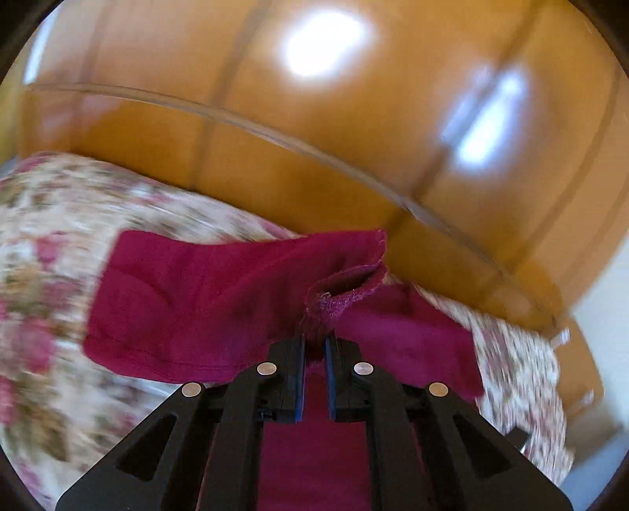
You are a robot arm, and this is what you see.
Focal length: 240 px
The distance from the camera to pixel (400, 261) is 50.9cm.
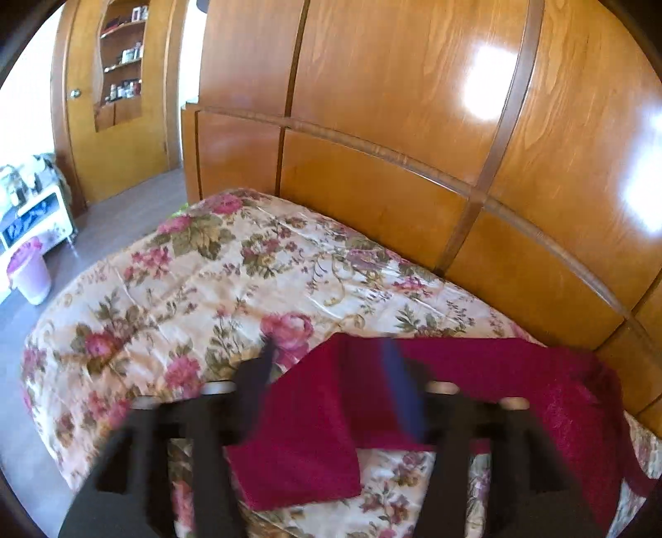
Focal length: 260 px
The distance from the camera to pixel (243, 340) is 24.3cm.
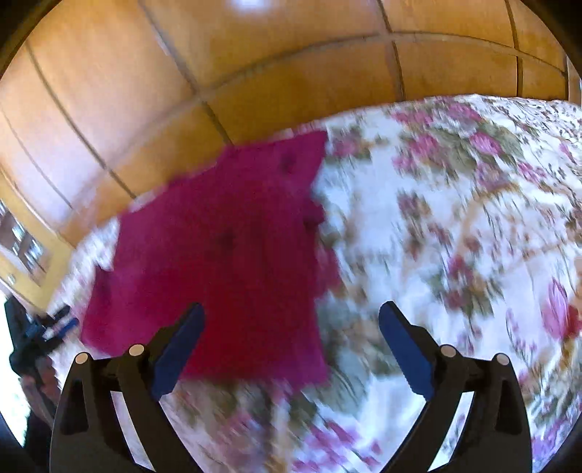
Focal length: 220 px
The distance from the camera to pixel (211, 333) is 17.9cm.
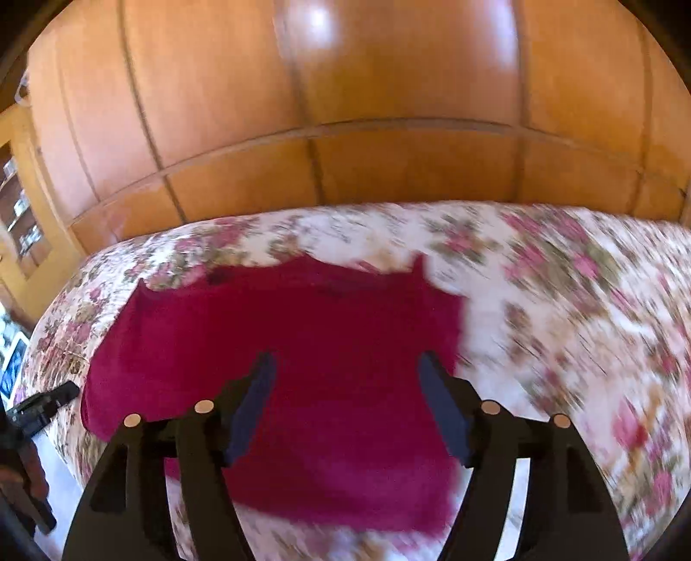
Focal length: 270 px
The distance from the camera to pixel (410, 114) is 37.9cm.
